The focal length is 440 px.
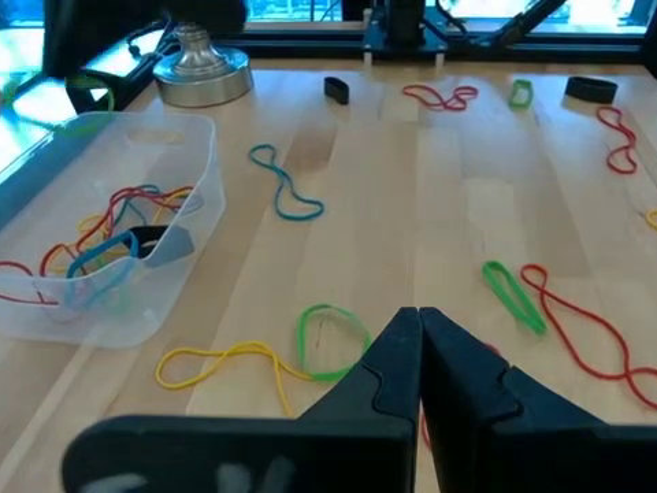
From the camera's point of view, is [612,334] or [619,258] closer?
[612,334]

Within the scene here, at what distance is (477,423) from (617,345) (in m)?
0.29

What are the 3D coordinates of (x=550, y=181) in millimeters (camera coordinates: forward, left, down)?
(424, -222, -65)

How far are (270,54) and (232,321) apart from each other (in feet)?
1.67

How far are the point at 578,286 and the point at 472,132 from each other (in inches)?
9.51

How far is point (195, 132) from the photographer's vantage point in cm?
39.8

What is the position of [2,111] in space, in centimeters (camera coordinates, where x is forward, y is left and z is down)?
(275.1, 190.9, -79.2)

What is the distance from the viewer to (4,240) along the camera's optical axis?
41.6 centimetres

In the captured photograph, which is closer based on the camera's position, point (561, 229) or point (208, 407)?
point (208, 407)

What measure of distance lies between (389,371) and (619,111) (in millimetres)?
595

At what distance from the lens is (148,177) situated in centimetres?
47.3

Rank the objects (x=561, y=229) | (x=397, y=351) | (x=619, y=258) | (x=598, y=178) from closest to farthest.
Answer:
1. (x=397, y=351)
2. (x=619, y=258)
3. (x=561, y=229)
4. (x=598, y=178)

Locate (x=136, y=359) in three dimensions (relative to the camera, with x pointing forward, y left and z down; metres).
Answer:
(0.313, 0.131, 0.077)

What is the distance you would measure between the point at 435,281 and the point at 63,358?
27.3cm

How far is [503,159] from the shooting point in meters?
0.46

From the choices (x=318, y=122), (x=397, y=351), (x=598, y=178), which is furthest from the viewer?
(x=318, y=122)

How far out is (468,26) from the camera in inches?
27.08

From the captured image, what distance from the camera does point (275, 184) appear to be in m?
0.45

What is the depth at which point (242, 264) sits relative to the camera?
37.2cm

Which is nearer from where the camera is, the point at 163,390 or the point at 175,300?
the point at 163,390

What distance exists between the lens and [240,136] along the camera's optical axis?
1.726 feet

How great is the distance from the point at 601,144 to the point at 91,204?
53.5 cm

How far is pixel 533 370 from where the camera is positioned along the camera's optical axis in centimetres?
27.9
